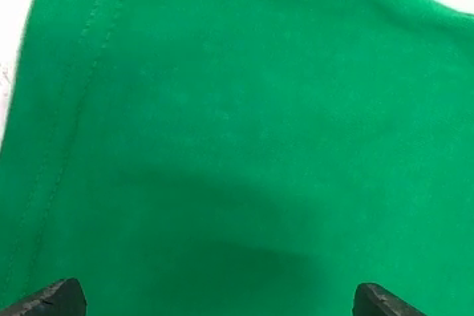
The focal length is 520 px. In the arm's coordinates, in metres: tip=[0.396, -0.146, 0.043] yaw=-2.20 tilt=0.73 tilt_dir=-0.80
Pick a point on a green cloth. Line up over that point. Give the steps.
Green cloth: pixel (258, 130)
Spot straight below the gripper: (207, 271)
Gap right in the picture ≈ 0.017 m
Gap up in the picture ≈ 0.047 m
Picture right, in the arm's axes = (cos(yaw), sin(yaw)) = (cos(-2.20), sin(-2.20)) = (-0.589, -0.808)
Picture up, in the arm's axes = (-sin(yaw), cos(yaw)) = (0.808, -0.589)
Move = gap right × picture right + gap up × picture up = 0.017 × (-0.589, -0.808) + 0.047 × (0.808, -0.589) = (0.028, -0.041) m
New position = tip + move = (0.396, -0.146) + (0.028, -0.041) = (0.424, -0.187) m
Distance to move = √(0.028² + (-0.041)²) = 0.050 m
Lined up before moving (within 0.02 m)? 0.050 ≥ 0.02, so no
